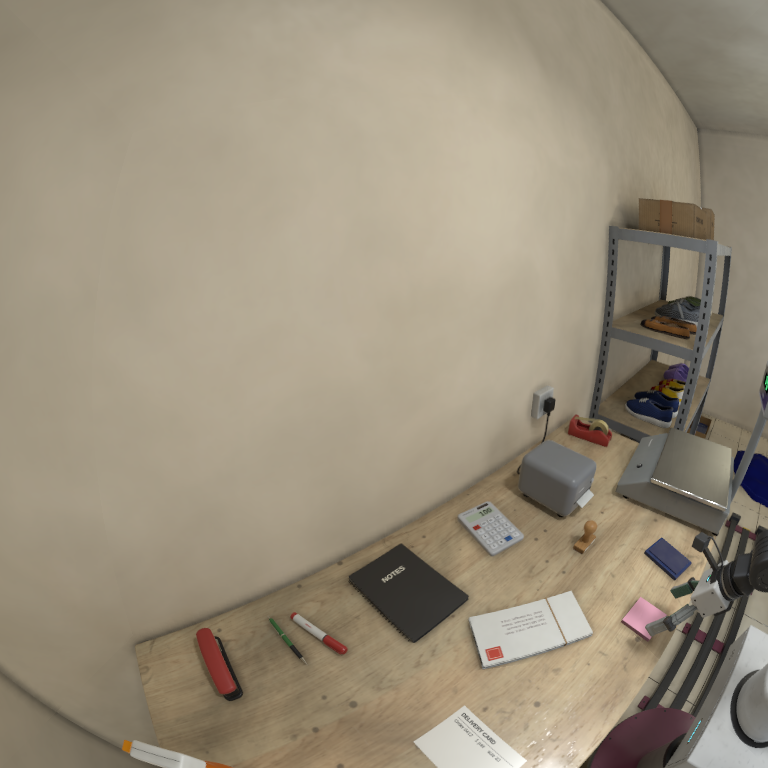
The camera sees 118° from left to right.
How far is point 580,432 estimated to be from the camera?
43.67 inches

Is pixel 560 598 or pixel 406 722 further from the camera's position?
pixel 560 598

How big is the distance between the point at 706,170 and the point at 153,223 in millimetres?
3772

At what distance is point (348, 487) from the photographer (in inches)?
28.24

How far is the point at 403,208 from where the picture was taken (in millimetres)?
596

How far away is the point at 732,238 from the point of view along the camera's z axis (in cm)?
196.6

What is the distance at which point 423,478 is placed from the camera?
0.843 meters

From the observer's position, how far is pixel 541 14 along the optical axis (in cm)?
61.1

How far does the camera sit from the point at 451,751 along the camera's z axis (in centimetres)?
36.2

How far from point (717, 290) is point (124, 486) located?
12.708 feet

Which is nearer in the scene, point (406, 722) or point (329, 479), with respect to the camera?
point (406, 722)

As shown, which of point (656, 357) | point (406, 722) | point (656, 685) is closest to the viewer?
point (406, 722)

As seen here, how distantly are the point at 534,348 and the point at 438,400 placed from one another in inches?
14.29

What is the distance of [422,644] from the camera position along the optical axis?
1.843ft

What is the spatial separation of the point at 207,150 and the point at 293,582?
81.2cm

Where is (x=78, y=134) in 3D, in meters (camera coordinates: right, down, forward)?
(-0.387, -0.316, 0.279)

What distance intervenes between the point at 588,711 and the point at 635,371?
1.709 metres

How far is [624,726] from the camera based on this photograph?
0.617 meters

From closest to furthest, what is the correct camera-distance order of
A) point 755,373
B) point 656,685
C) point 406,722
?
1. point 406,722
2. point 656,685
3. point 755,373

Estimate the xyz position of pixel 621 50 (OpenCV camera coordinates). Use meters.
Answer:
(1.012, -1.421, 0.884)

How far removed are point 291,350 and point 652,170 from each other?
1854 millimetres

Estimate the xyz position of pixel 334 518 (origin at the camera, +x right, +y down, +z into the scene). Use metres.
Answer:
(-0.101, 0.275, 0.722)

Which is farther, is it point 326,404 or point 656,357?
point 656,357
